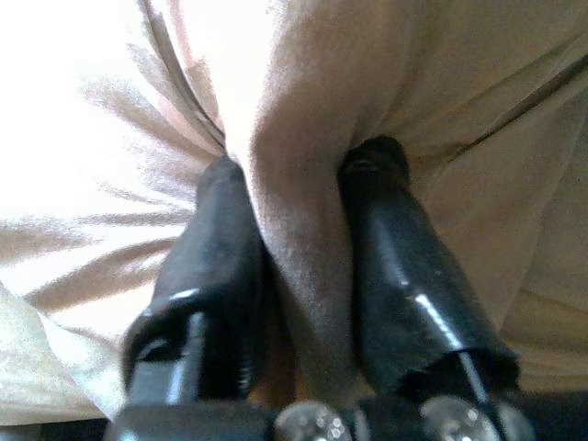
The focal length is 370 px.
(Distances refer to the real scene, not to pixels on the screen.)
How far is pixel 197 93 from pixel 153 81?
0.039ft

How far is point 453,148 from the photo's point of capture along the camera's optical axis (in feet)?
0.31

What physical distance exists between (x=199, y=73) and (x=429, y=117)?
0.05 meters

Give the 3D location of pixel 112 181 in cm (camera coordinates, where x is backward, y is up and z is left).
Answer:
(-9.5, 0.9, 4.7)

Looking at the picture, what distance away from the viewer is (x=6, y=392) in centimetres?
22.6

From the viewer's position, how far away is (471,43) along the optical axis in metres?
0.07

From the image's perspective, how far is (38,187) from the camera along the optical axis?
10.0 cm

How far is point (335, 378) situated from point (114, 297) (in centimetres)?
6.8

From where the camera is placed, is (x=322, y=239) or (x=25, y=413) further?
(x=25, y=413)

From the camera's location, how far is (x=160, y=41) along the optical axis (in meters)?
0.08

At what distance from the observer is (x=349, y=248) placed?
0.06 meters

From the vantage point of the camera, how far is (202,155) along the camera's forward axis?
8.8 centimetres

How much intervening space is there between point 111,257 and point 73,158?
29 millimetres

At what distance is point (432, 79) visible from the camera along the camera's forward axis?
3.00 inches

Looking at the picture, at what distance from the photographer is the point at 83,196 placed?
0.10m

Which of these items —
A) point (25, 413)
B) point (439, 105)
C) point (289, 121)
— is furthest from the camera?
point (25, 413)

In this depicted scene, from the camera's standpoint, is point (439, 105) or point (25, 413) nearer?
point (439, 105)

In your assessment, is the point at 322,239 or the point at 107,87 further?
the point at 107,87

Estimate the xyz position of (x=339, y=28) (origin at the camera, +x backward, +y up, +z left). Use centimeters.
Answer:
(-5.4, 2.8, -0.7)

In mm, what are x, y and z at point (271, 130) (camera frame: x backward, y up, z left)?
(-57, 13, 3)

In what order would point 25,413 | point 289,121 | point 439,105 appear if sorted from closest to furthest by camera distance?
1. point 289,121
2. point 439,105
3. point 25,413

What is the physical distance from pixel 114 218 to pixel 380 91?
0.07 metres

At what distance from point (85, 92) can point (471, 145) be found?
0.328 feet
